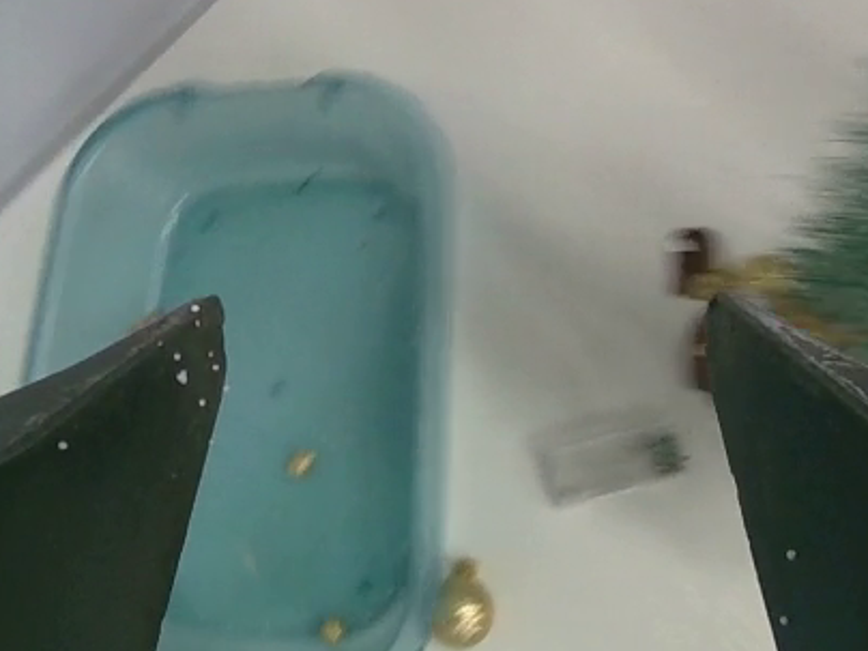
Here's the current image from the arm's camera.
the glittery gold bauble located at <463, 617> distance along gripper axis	0.041 metres
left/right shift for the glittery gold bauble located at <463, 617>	Left by 0.004 metres
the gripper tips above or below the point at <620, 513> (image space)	Above
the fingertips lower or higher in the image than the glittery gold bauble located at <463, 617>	Higher
